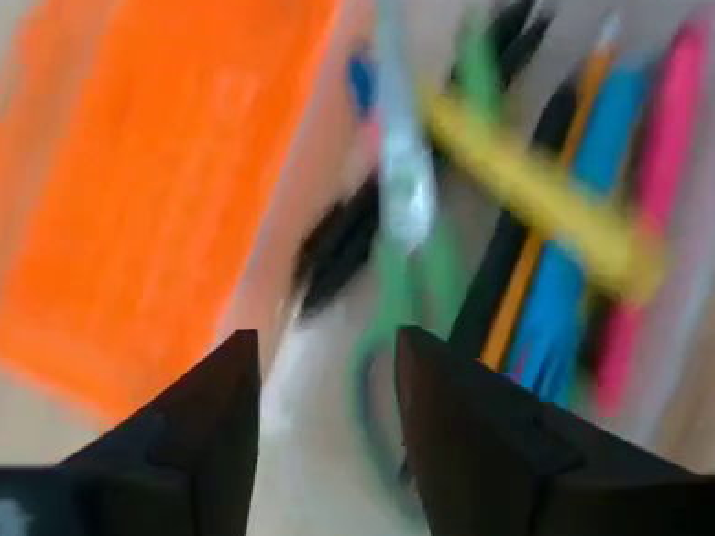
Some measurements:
Is the yellow marker at pixel 543,193 currently to the left of your hand?
(A) Yes
(B) No
Answer: B
When the yellow marker at pixel 543,193 is moved to the green-handled scissors at pixel 406,267, does it go right or left in the photo?
(A) right
(B) left
Answer: B
